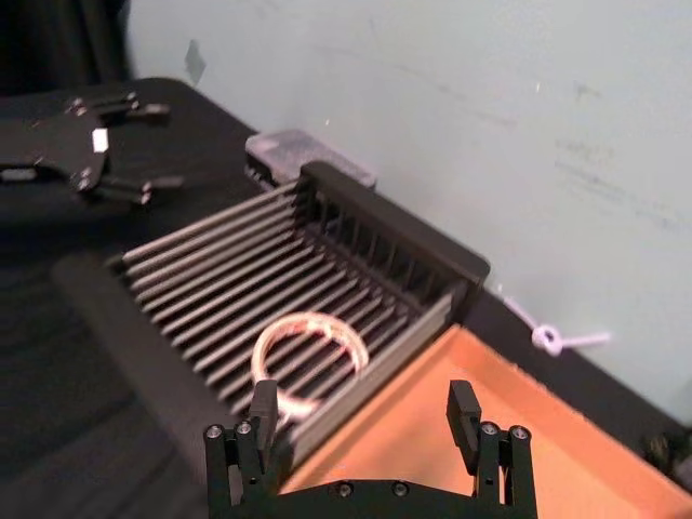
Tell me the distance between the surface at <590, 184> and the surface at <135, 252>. 36.9 centimeters
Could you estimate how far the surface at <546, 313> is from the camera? 42.4 centimeters
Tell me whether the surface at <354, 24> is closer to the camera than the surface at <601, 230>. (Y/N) N
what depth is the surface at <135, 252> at 33.1 centimeters
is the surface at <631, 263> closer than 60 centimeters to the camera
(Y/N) Y
